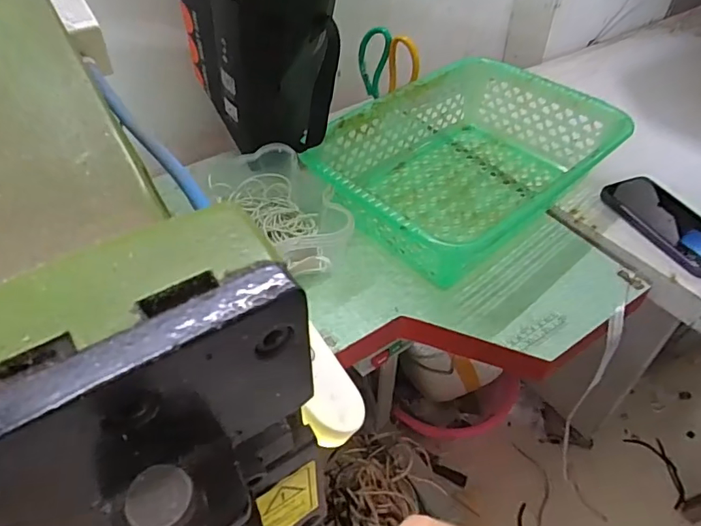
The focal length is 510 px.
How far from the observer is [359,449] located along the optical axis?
116.0 cm

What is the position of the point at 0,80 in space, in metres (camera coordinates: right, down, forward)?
(-0.116, -0.060, 0.169)

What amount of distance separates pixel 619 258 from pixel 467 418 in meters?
0.669

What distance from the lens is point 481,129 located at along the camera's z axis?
30.63 inches

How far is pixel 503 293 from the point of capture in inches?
22.18

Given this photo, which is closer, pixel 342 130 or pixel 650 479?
pixel 342 130

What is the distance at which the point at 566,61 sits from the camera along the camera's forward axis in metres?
1.003

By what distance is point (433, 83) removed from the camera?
71.4 centimetres

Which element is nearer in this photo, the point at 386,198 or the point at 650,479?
the point at 386,198

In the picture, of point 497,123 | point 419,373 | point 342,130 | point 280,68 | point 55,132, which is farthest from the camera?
point 419,373

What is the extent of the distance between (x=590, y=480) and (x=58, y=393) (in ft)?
4.288

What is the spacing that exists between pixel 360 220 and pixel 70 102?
0.456 m

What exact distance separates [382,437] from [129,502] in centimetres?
112.2

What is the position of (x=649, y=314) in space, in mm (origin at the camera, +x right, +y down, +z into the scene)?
(517, 90, 881)

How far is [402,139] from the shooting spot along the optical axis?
72.1 centimetres

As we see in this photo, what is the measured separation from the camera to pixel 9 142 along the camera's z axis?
0.519ft

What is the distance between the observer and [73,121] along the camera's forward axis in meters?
0.166

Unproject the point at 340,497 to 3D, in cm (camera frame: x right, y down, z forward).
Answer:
(-2.2, 50.2, 109.1)

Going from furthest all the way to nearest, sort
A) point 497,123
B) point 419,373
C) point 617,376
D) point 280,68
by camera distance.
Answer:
point 419,373 → point 617,376 → point 497,123 → point 280,68

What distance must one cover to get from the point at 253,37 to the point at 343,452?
0.951 m

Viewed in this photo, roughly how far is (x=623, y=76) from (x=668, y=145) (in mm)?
197

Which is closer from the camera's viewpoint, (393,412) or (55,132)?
(55,132)

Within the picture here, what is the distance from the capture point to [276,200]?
2.092 ft
